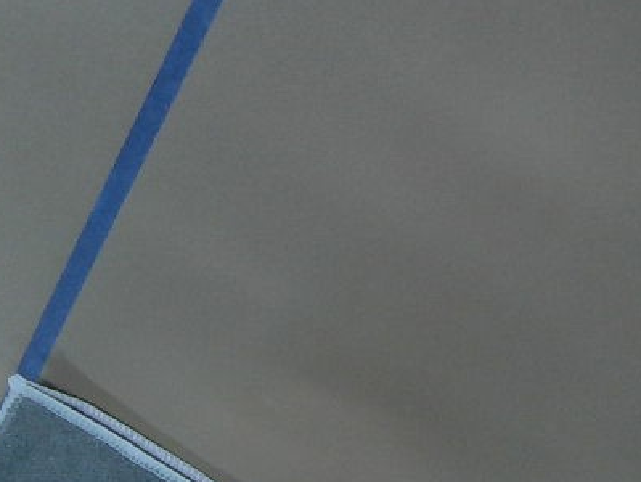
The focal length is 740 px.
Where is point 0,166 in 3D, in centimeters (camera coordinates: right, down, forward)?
(-12.9, -3.0, 29.5)

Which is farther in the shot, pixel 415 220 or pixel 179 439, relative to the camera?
pixel 179 439

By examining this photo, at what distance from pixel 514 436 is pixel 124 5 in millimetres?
216

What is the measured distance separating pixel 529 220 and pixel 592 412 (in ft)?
0.245

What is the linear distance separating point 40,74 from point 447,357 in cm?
18.9

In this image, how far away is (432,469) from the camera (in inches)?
11.53

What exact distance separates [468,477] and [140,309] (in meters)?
0.144

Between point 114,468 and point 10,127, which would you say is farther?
point 114,468

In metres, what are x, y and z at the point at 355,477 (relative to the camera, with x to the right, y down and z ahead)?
(0.014, 0.094, 0.300)

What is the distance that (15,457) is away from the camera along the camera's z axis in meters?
0.324

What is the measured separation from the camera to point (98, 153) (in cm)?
28.6

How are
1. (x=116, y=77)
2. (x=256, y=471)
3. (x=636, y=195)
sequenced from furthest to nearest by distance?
(x=256, y=471) > (x=116, y=77) > (x=636, y=195)

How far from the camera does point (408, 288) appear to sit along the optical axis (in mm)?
277

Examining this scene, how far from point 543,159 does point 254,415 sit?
0.148m

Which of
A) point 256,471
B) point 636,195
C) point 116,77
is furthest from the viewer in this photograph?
point 256,471

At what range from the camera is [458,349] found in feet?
0.918

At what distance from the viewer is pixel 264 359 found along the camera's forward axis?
11.58 inches

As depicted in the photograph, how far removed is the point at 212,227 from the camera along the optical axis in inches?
11.21

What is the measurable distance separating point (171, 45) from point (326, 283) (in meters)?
0.106

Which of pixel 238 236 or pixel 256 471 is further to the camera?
pixel 256 471

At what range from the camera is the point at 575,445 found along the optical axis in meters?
0.281

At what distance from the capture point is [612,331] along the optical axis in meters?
0.268

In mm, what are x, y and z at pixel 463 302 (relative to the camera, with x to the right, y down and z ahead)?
(52, 22, 275)
